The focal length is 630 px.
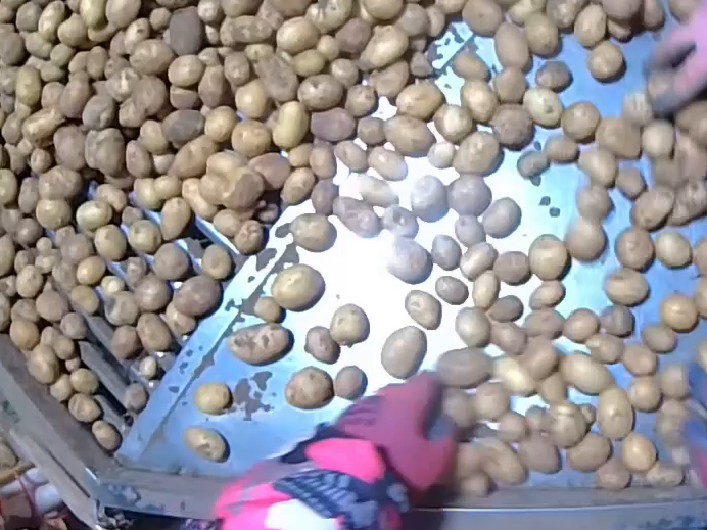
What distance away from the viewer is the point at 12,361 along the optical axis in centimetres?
54.7

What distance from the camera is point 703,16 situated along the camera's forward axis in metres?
0.398

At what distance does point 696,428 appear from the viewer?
413 millimetres

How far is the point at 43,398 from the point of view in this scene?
1.785 ft

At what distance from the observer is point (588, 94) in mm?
492

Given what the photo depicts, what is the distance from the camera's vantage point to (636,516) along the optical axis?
409mm

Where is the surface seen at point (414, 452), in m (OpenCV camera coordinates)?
(0.036, 0.120, 0.391)

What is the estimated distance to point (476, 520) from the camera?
0.441 metres

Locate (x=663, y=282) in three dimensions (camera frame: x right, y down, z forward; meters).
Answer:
(0.248, 0.012, 0.463)

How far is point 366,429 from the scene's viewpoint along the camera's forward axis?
40.2cm

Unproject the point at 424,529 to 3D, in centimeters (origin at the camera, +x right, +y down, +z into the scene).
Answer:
(4.9, 20.4, 45.5)

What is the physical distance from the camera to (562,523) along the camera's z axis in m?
0.426
